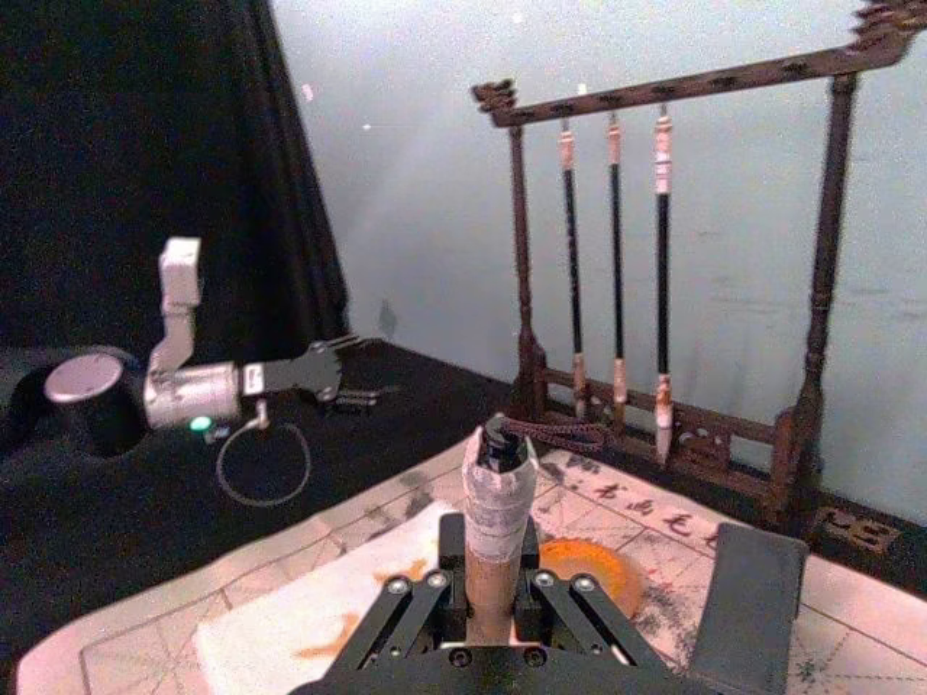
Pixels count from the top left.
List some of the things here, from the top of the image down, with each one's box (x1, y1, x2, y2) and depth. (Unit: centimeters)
1. black curtain: [0, 0, 348, 362], 92.5 cm
2. orange round dish: [540, 539, 645, 617], 40.4 cm

